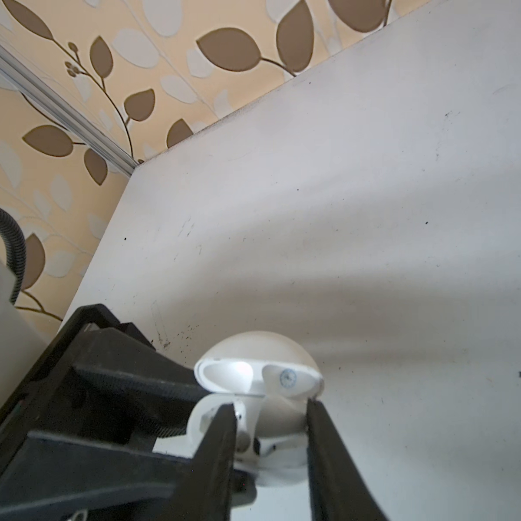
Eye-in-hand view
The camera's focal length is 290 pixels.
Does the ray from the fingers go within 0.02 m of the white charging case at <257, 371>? Yes.
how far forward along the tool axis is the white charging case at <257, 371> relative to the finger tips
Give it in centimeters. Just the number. 1.2
